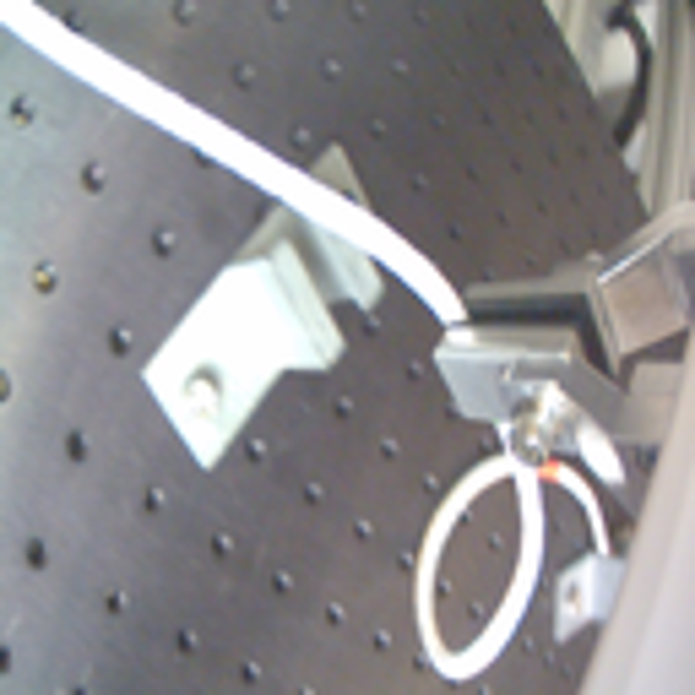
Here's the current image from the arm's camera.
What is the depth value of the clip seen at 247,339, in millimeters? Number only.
173
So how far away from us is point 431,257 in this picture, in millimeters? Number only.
224
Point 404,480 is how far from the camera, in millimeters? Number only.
213
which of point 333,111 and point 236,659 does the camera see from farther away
point 333,111
